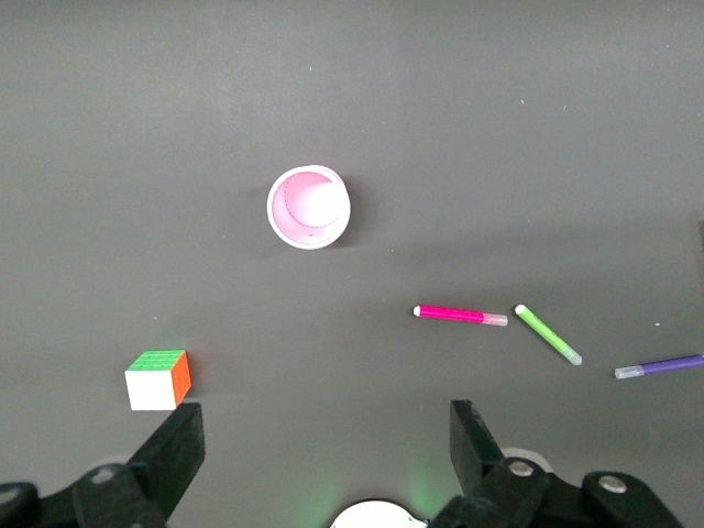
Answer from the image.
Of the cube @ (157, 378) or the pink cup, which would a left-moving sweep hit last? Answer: The cube
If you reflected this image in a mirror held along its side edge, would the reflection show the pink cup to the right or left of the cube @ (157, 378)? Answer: Left
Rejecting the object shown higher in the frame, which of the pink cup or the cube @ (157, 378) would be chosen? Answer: The cube
